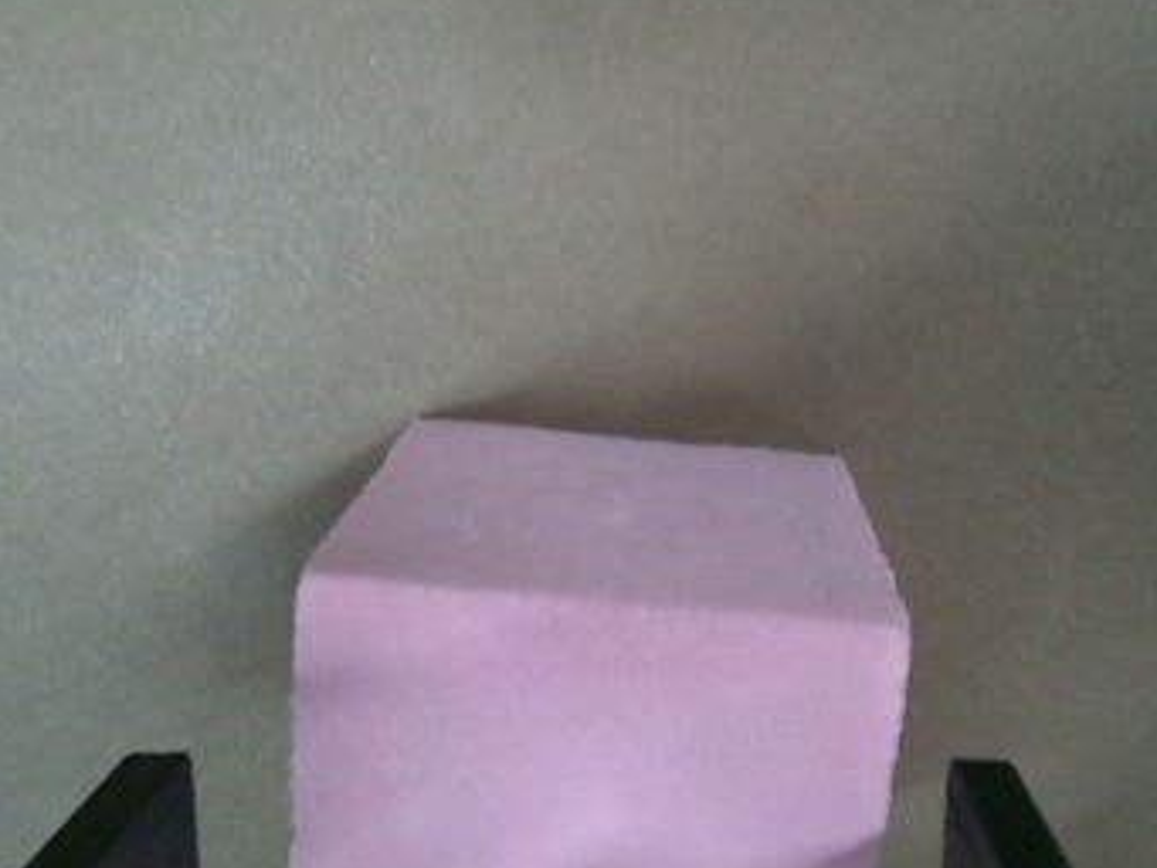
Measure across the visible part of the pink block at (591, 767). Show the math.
Real size ~ 6.1 cm
Edge pixels: (294, 747), (890, 789)
Apparent size = sqrt((890 - 294)**2 + (789 - 747)**2) = 597 px
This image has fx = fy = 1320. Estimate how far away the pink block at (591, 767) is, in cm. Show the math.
Distance from the camera = focal length * real size / apparent size = 1320 * 6.1 / 597 = 13.5 cm
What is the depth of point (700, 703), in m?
0.133
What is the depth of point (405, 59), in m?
0.178
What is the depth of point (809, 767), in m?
0.134
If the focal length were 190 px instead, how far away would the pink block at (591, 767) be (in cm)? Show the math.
Distance from the camera = focal length * real size / apparent size = 190 * 6.1 / 597 = 1.9 cm
